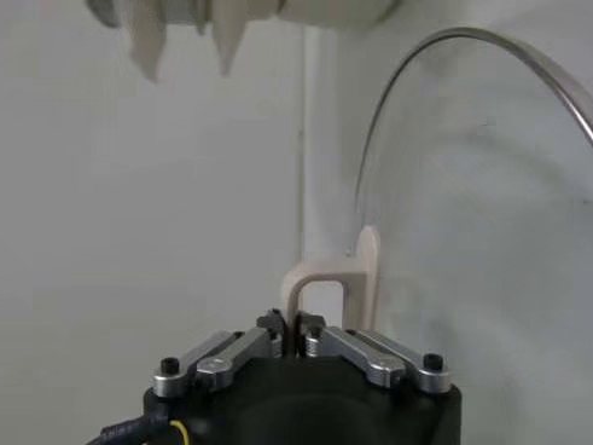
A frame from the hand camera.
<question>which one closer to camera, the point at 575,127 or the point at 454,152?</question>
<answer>the point at 575,127</answer>
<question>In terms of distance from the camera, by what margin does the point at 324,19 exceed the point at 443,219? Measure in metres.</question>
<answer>0.065 meters</answer>
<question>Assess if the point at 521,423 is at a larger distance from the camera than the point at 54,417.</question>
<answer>no</answer>
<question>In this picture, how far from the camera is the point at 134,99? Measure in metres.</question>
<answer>0.545 meters</answer>
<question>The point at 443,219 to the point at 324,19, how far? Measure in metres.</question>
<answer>0.185 meters</answer>
